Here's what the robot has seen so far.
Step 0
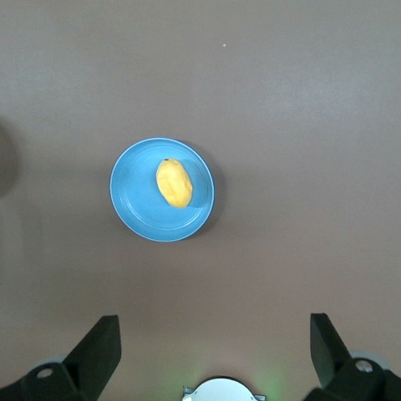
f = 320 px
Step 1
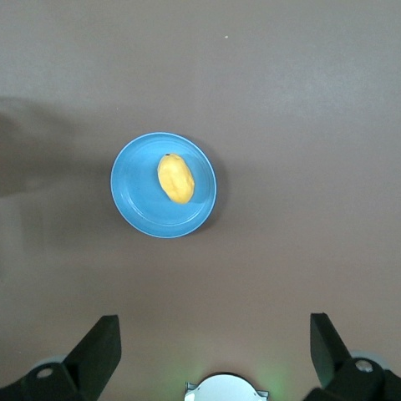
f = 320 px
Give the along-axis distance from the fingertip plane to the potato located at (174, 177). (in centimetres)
38.6
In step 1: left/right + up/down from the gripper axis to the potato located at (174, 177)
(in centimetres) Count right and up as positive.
-8.8, 5.6
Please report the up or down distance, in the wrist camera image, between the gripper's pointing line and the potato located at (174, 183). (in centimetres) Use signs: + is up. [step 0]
4.6
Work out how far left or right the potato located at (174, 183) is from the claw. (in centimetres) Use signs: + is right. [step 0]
-9.2
